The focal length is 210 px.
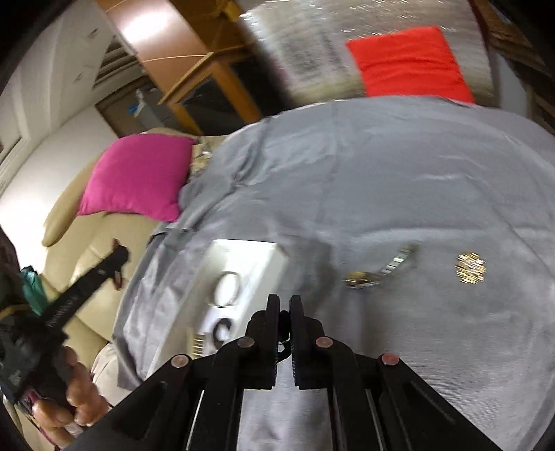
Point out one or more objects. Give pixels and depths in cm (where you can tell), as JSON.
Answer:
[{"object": "silver chain bracelet", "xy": [385, 269]}, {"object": "grey cloth", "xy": [398, 173], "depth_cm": 31.6}]

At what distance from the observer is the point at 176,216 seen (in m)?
0.568

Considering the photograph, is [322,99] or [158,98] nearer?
[322,99]

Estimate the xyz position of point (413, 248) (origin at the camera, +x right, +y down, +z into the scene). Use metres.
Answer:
(0.160, 0.005, 0.223)

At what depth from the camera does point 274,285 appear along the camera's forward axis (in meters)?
0.287

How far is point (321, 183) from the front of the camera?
15.95 inches

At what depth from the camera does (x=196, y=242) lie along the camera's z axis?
1.680 ft

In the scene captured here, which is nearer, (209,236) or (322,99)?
(209,236)

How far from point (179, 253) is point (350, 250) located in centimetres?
44.7

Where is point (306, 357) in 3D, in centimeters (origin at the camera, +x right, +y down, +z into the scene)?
(1.0, 4.2, 7.2)

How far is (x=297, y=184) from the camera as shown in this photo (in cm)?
44.4

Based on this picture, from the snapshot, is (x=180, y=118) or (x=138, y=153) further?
(x=180, y=118)

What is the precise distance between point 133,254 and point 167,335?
0.392m

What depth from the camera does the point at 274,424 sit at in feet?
0.572

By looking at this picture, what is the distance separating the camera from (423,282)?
195mm

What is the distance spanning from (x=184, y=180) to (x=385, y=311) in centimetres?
67.6

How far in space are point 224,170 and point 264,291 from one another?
1.471 feet

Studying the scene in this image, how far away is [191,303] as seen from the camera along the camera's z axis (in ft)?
1.067
